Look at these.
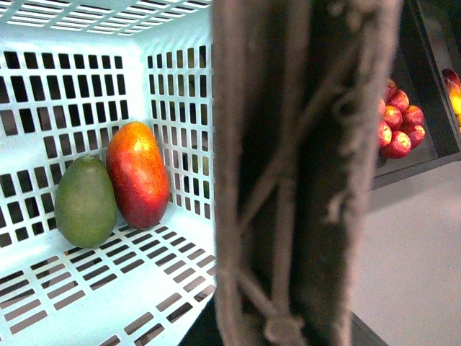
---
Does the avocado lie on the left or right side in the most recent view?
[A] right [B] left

[B]

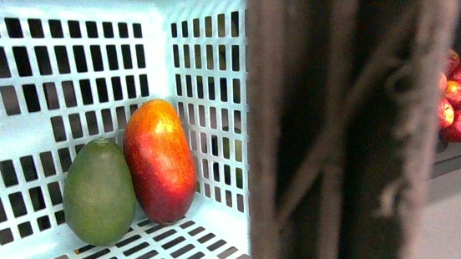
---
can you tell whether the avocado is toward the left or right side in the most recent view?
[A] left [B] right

[A]

